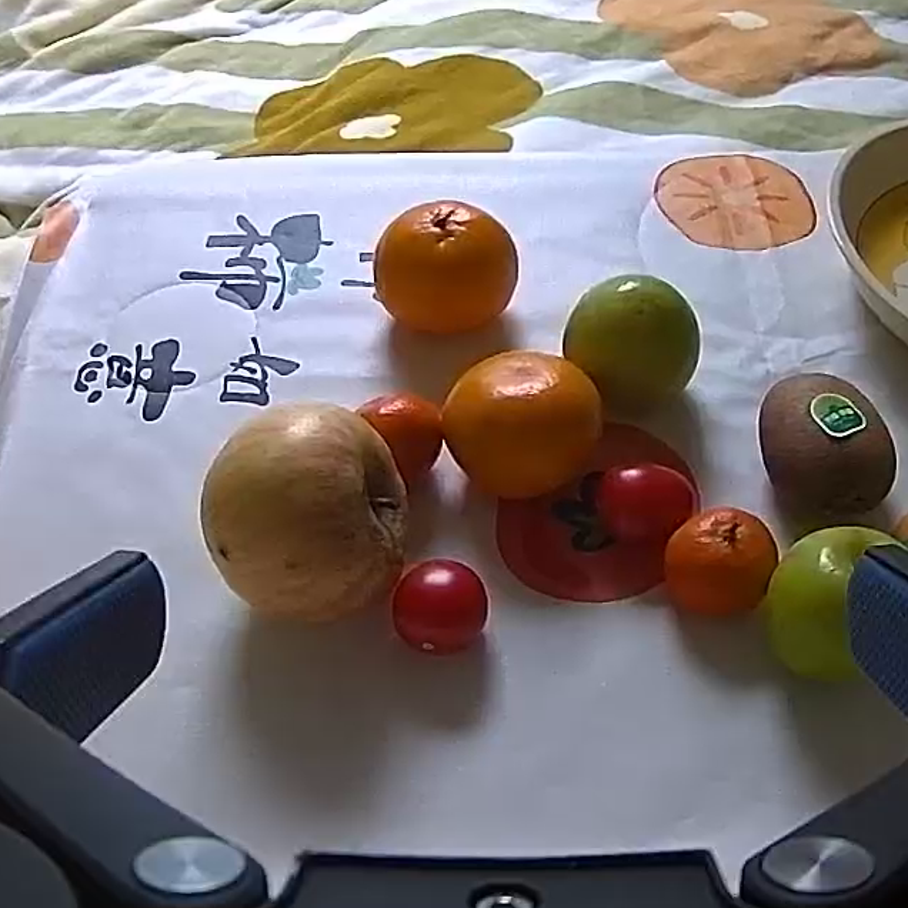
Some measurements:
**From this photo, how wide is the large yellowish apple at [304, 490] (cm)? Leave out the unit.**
6.7

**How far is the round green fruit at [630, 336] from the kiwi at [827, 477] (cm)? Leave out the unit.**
9.2

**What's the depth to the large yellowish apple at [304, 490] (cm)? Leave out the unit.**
32.3

